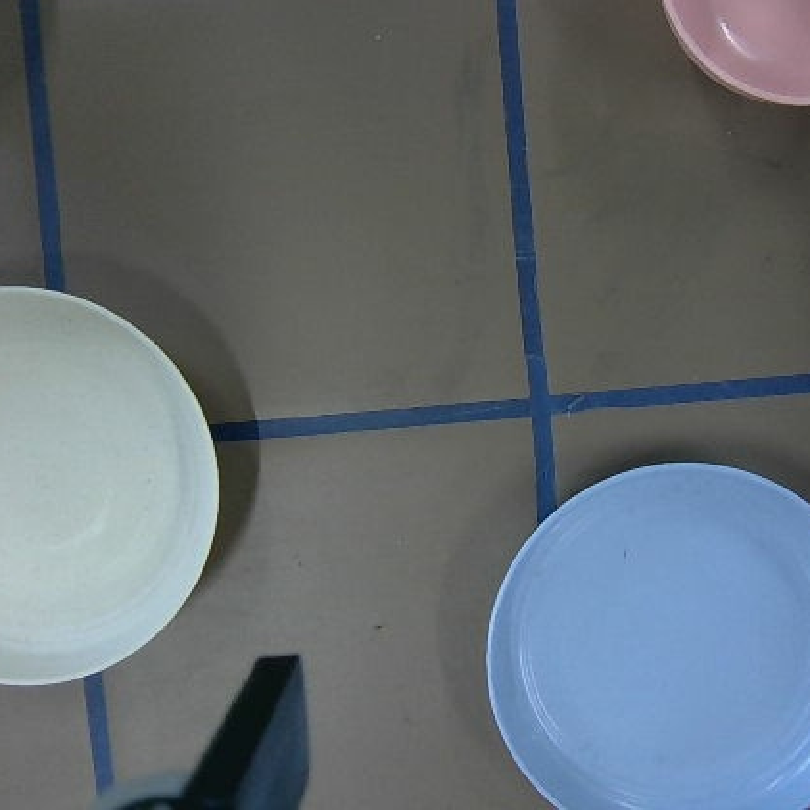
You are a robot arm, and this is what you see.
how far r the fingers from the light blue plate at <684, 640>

33.8 centimeters

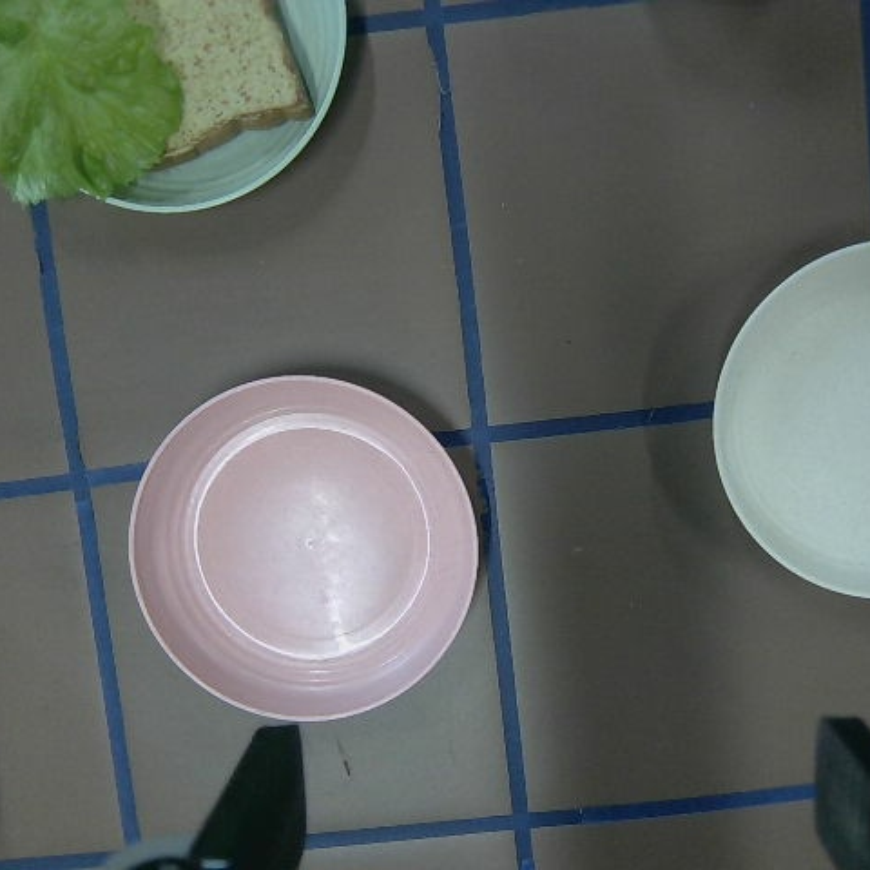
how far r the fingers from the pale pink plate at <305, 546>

36.6 centimeters

